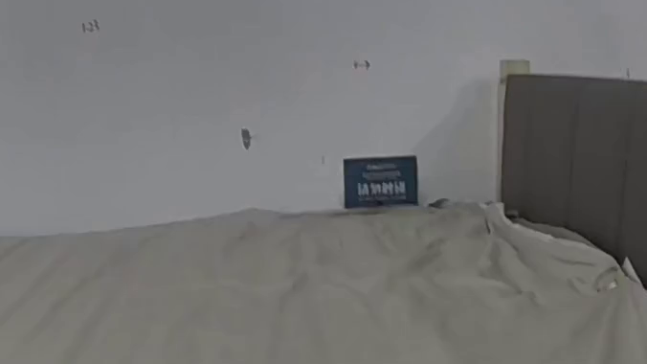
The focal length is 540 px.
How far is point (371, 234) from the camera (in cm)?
100.5
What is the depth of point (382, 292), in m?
0.748
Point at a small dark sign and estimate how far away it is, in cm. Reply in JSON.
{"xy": [371, 183], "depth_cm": 125.1}
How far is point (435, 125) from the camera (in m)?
1.217
